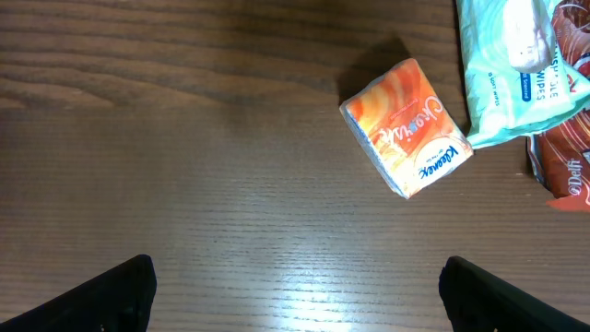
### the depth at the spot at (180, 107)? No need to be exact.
21 cm or so.

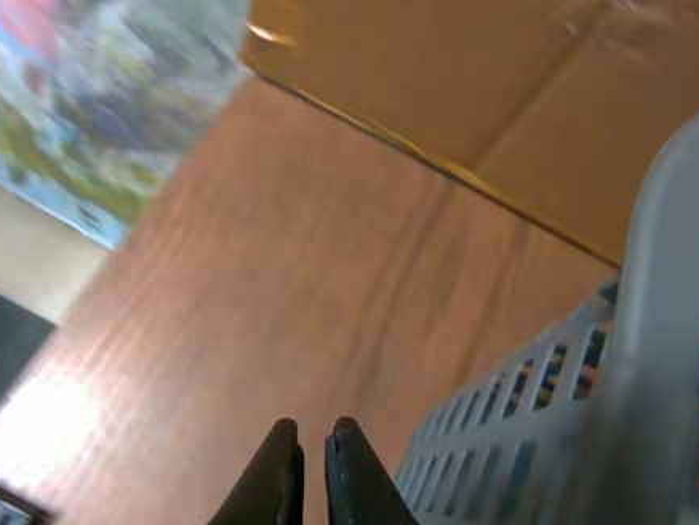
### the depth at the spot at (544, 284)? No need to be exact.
43 cm or so.

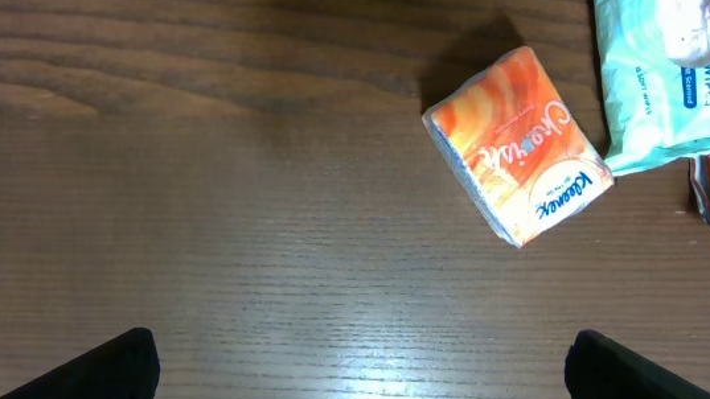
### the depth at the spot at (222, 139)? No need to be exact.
21 cm or so.

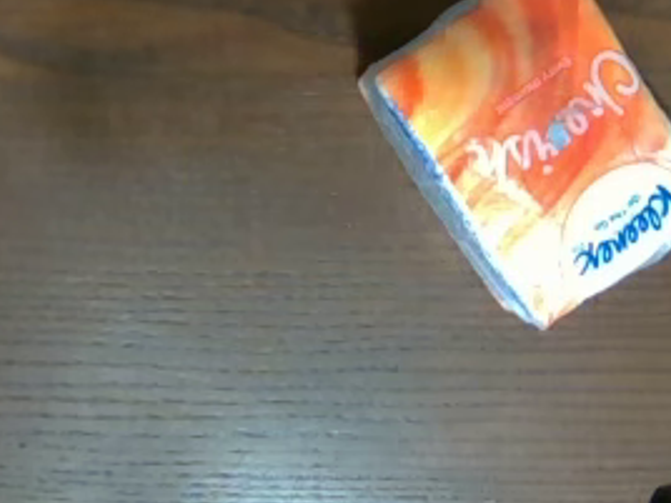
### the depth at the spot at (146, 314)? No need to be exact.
21 cm or so.

